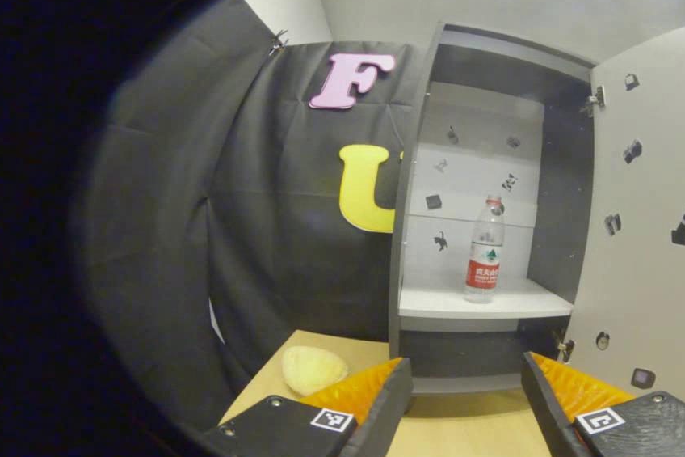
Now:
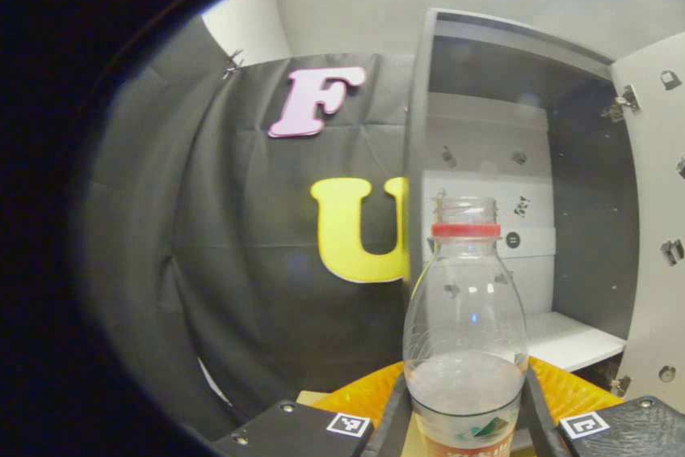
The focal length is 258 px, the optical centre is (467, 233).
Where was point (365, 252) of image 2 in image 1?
[376, 206]
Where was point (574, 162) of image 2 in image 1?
[557, 150]
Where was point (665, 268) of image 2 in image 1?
[606, 238]
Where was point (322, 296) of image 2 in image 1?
[334, 240]
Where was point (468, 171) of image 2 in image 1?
[467, 148]
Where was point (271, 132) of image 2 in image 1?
[311, 103]
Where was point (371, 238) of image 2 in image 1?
[384, 195]
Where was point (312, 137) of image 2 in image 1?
[345, 111]
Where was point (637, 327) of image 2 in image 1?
[583, 293]
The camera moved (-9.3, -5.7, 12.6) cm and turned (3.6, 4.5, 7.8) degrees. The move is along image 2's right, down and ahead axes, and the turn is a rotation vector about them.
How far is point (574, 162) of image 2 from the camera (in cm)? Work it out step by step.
Same point in image 1: (557, 150)
Lens distortion: too large to triangulate
Estimated depth ~ 55.8 cm
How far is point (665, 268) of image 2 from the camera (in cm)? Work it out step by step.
Same point in image 1: (606, 238)
Lens distortion: too large to triangulate
Estimated depth ~ 32.3 cm
